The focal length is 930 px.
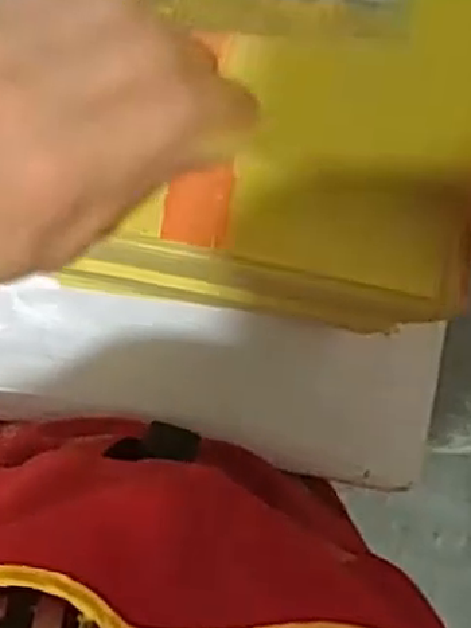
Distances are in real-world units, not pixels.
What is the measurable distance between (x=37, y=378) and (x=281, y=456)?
0.137 metres

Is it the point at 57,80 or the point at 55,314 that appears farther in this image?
the point at 55,314

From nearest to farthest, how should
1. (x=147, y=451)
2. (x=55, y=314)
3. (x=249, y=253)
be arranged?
(x=249, y=253) → (x=147, y=451) → (x=55, y=314)

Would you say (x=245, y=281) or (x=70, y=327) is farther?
(x=70, y=327)

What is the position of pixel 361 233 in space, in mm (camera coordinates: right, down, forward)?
(43, -28, 319)

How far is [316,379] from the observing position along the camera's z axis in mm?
502

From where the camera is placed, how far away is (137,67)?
22.7cm

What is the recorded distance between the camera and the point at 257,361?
19.71 inches

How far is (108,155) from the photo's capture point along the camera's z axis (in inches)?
8.82

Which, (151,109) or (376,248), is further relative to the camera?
(376,248)

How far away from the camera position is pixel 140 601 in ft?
0.784

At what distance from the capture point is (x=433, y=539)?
1.574m

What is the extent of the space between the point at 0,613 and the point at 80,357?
26.5 cm

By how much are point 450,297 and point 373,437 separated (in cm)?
19.1

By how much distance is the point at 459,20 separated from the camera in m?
0.284

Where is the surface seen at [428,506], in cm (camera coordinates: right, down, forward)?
(31.0, 30.8, 157.9)

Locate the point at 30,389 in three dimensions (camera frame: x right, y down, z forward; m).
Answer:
(-0.108, 0.039, 0.489)

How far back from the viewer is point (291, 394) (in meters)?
0.504

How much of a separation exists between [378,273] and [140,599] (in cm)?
14.5

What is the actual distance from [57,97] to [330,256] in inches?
5.49

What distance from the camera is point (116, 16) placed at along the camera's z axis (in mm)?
234

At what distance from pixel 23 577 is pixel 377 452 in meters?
0.314

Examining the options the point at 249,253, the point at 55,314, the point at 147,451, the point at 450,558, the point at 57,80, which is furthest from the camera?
the point at 450,558
